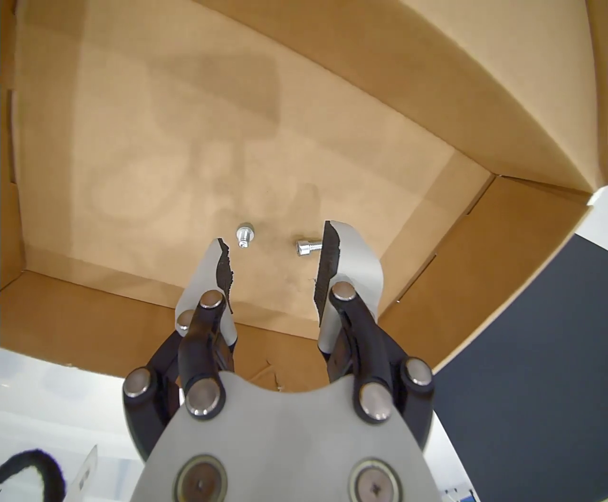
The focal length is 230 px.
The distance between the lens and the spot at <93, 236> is 16.0 centimetres.
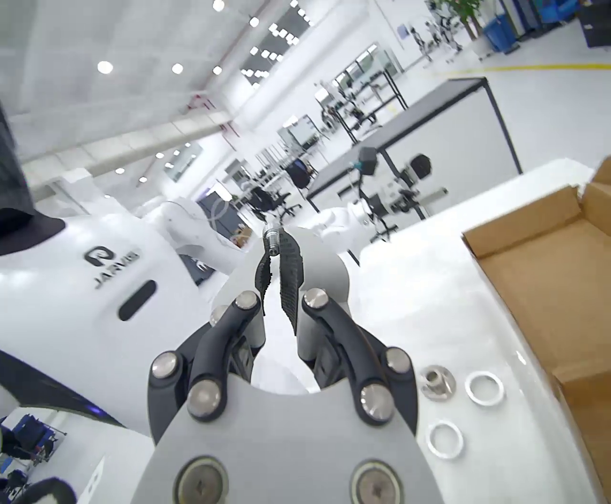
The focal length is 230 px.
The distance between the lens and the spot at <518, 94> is 217.9 centimetres.
